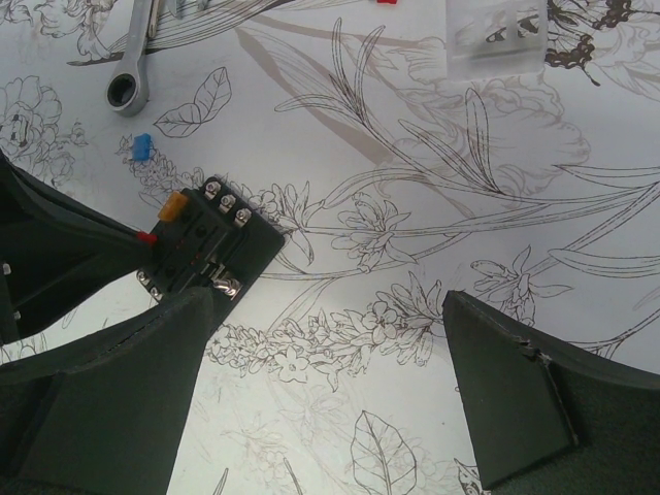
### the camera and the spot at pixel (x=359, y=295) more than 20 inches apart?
No.

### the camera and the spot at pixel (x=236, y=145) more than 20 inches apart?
No.

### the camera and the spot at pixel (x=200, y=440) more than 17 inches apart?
No.

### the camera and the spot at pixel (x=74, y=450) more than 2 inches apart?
Yes.

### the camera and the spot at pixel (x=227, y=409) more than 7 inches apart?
Yes.

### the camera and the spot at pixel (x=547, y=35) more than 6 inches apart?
Yes.

